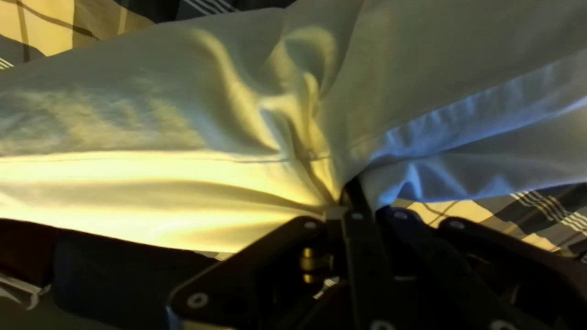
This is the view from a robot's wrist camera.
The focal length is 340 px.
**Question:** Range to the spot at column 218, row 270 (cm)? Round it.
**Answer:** 10

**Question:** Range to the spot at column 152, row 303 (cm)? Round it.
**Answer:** 180

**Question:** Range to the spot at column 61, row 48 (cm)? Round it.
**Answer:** 59

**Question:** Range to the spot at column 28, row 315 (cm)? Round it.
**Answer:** 203

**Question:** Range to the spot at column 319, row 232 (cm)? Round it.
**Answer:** 12

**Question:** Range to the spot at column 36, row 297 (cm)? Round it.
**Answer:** 194

